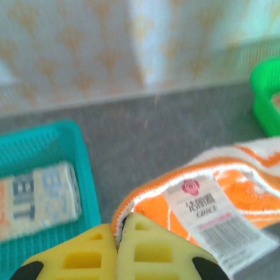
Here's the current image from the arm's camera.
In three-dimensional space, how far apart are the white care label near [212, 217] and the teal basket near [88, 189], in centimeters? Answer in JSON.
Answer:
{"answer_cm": 29.8}
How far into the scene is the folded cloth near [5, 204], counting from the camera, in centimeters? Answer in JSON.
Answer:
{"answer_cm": 44.6}
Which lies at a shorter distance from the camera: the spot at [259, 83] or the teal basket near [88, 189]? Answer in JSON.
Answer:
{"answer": "teal basket near [88, 189]"}
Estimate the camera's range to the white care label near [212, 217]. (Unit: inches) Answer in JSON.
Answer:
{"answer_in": 4.2}
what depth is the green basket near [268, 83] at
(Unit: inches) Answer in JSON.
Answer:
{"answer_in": 22.1}
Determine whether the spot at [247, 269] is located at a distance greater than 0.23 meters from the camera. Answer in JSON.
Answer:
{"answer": true}
